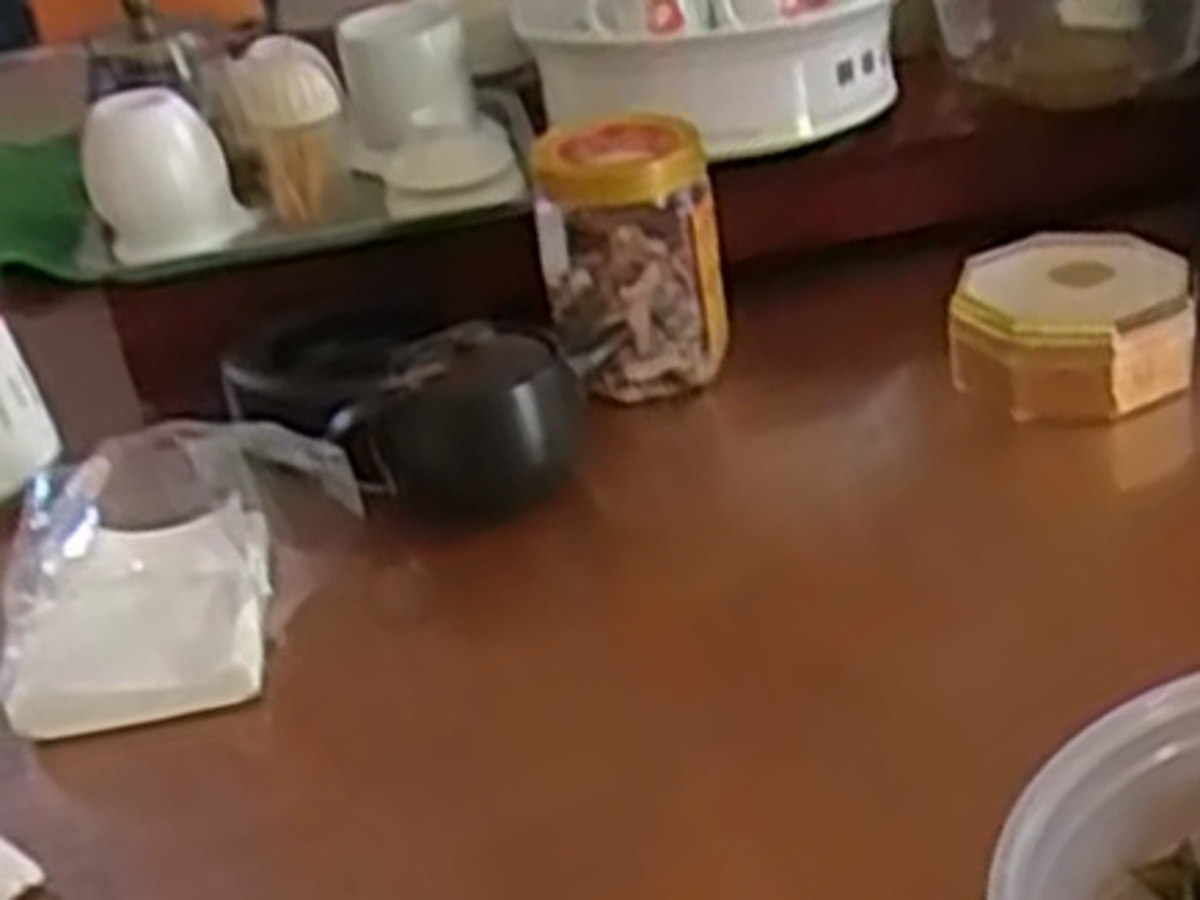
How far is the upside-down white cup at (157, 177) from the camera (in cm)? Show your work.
Edge pixels: (122, 91), (193, 256)
Physical size ≈ 9.6 cm
Size in the image = √((193 - 122)² + (256 - 91)²) = 180 px
Focal length ≈ 1810 px
Distance from the camera = focal length · physical size / size in the image = 1810 · 9.6 / 180 = 96.5 cm
